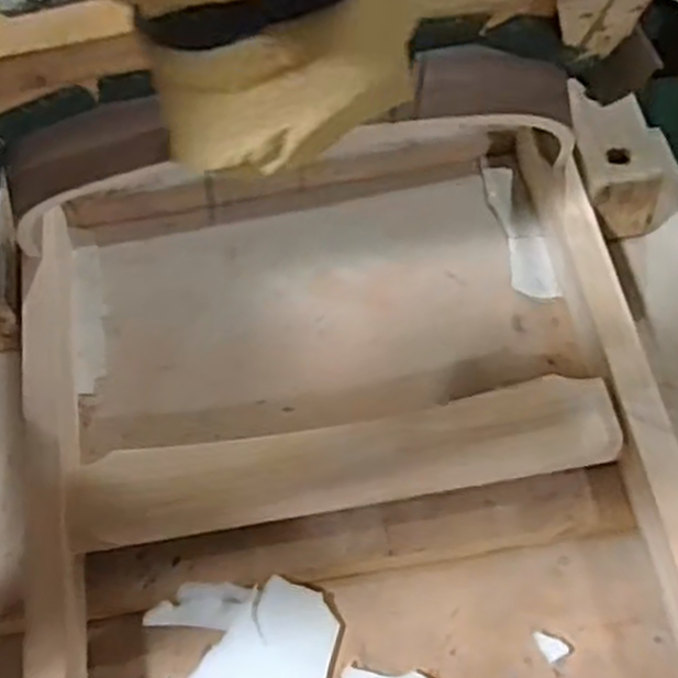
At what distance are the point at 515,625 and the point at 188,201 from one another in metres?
0.54

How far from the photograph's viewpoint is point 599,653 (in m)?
0.62

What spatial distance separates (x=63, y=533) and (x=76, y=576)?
0.135 ft

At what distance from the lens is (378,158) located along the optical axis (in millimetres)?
899

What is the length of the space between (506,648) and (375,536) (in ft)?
0.45

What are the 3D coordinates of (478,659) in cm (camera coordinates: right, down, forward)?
(11.1, 25.5, 62.0)

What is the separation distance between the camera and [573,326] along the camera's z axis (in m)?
0.77

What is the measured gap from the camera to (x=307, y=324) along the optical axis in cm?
78.7

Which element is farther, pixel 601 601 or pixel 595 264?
pixel 595 264

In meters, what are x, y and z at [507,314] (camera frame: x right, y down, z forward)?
(0.155, -0.015, 0.784)

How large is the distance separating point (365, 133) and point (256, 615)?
1.642 ft

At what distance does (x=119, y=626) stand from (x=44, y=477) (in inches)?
5.23

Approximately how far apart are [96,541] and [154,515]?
50mm

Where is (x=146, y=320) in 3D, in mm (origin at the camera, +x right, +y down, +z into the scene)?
(-180, -11, 796)

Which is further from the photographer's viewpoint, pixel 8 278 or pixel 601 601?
pixel 8 278

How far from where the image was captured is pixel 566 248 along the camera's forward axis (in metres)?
0.76

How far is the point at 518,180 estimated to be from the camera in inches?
34.71

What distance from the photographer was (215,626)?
0.63 m

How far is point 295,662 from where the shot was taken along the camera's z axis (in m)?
0.61

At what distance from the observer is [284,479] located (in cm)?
66.8
